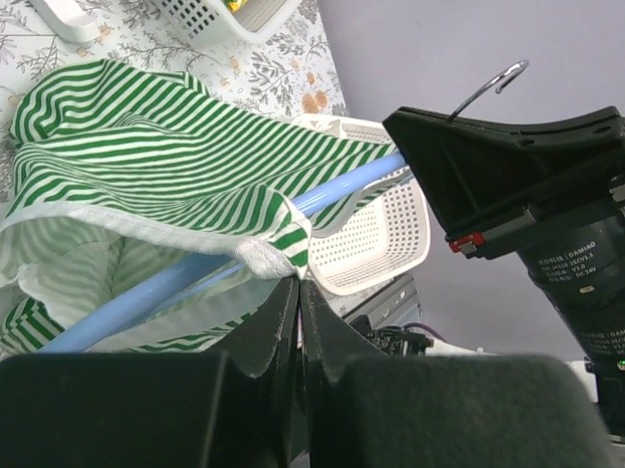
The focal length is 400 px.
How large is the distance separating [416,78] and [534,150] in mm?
562

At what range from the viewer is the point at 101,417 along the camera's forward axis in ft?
0.098

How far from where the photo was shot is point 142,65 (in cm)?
43.7

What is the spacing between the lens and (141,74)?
377 millimetres

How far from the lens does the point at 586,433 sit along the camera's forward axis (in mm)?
30

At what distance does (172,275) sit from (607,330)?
240 millimetres

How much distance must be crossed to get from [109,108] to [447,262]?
0.635 metres

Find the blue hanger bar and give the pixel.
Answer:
[181, 280]

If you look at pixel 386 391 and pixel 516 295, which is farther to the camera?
pixel 516 295

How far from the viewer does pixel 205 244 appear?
148 mm

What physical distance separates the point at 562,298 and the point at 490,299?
1.779 feet

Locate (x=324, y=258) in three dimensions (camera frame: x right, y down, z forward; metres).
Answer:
(0.018, 0.038, 0.615)

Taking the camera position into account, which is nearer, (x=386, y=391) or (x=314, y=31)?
(x=386, y=391)

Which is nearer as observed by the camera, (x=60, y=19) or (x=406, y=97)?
(x=60, y=19)

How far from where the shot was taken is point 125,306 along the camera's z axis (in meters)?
0.145

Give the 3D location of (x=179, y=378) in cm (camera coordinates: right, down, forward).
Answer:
(-1.2, 1.3, 3.4)

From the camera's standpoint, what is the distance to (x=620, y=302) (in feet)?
0.719

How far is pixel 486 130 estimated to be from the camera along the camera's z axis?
0.227 meters
